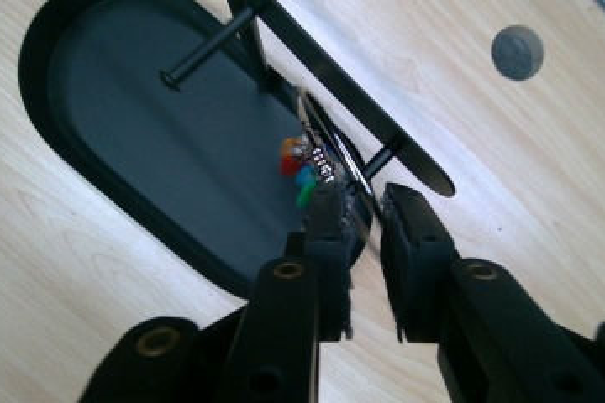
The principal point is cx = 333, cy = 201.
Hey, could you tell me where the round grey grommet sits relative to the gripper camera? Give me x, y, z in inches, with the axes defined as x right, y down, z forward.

(6.5, -5.3, 12.9)

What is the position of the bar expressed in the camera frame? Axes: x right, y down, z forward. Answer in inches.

(0.2, -1.5, 4.9)

